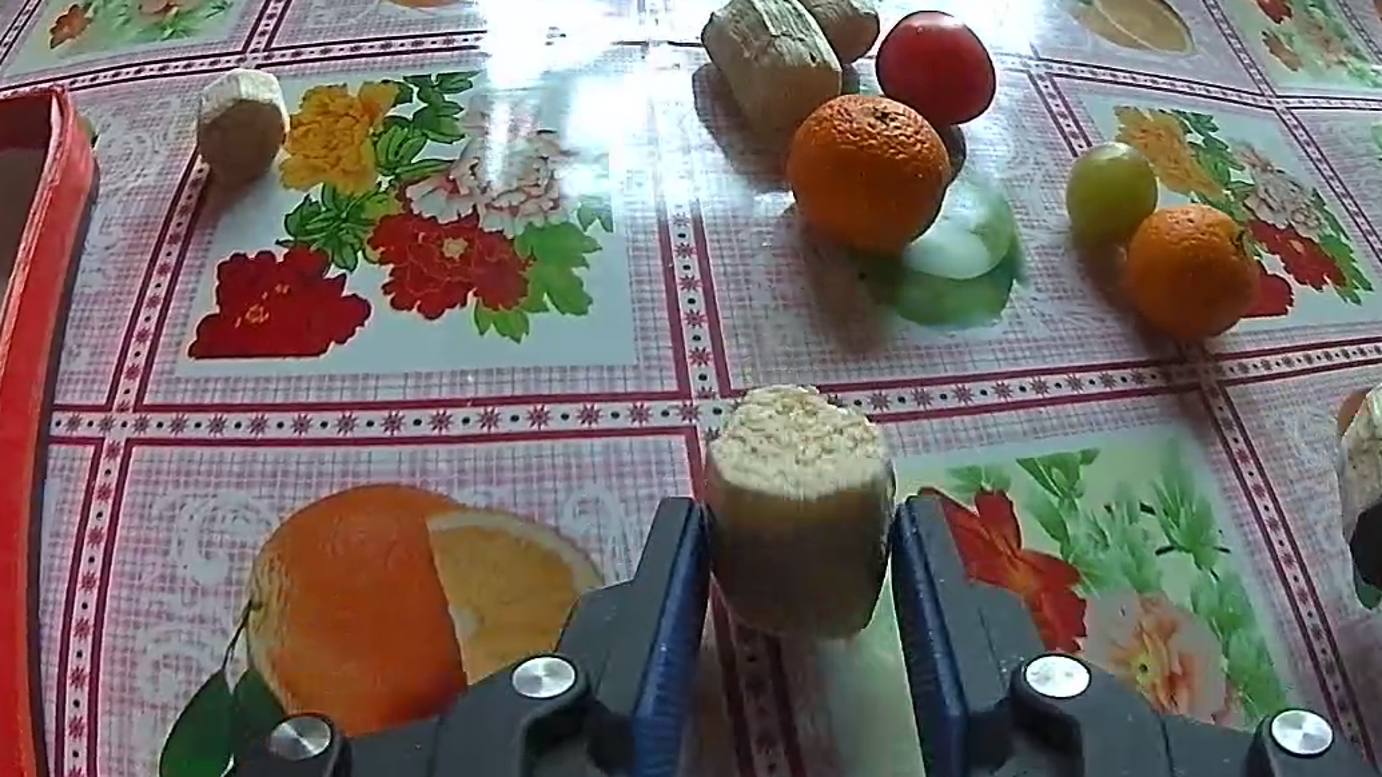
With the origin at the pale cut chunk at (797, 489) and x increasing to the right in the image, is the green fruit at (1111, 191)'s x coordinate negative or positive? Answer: positive
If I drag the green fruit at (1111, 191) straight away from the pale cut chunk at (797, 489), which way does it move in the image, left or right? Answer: right
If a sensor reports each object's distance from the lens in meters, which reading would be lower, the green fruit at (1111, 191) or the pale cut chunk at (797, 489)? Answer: the pale cut chunk
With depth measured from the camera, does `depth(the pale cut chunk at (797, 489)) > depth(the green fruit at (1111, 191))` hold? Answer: no
